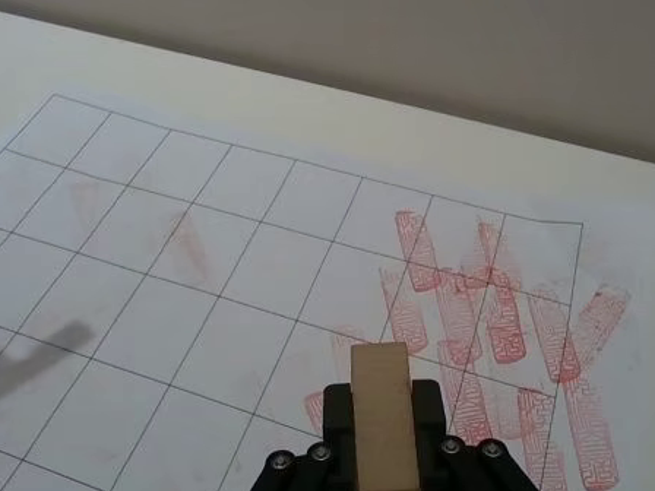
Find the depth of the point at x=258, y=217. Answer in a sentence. In camera coordinates, the point at x=258, y=217 has a depth of 22.9 centimeters.
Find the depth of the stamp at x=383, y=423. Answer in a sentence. In camera coordinates, the stamp at x=383, y=423 has a depth of 15.8 centimeters.
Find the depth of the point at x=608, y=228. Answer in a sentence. In camera coordinates, the point at x=608, y=228 has a depth of 21.4 centimeters.
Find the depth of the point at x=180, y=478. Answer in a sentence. In camera coordinates, the point at x=180, y=478 has a depth of 19.2 centimeters.
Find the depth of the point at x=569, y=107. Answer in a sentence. In camera coordinates, the point at x=569, y=107 has a depth of 25.8 centimeters.
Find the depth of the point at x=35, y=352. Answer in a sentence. In camera coordinates, the point at x=35, y=352 has a depth of 21.7 centimeters.
